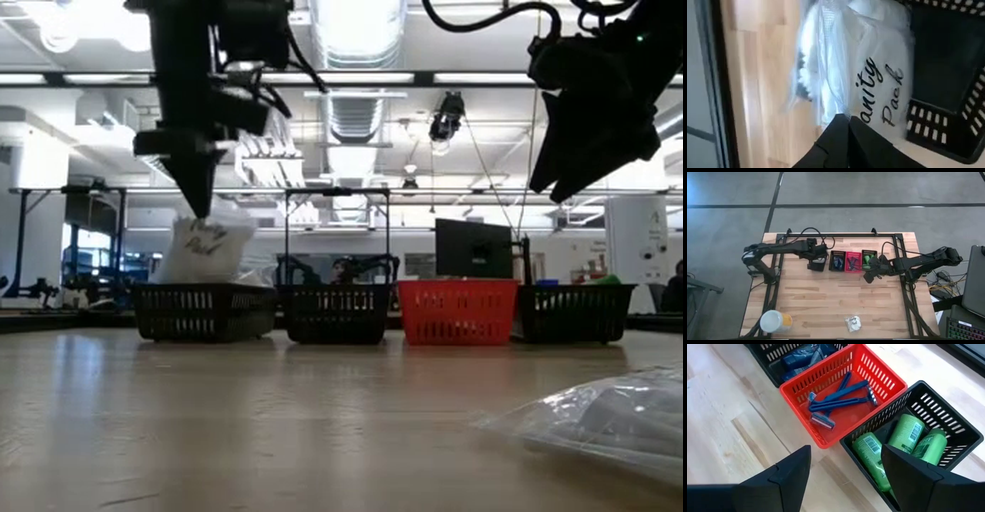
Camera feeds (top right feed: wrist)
From the black basket at (967,60), how far is the spot at (738,82)?
The distance is about 272 mm.

Which of these two is further from the camera: the spot at (695,71), the spot at (851,128)?
Farther: the spot at (695,71)

Where along the depth axis is the black basket at (967,60), counting from the camera?
That's 201 mm.

What's the camera's distance to the spot at (738,82)?
Estimated at 316 mm.

Give an estimate of the distance between the spot at (752,61) and the spot at (981,95).
Looks like 250 mm.

Checking: how far is the spot at (752,61) from my camera right now?
It's about 297 mm away.

Find the depth of the spot at (934,95).
Approximately 218 mm.

what is distance of the spot at (981,95) to the camera
The depth is 182 mm.

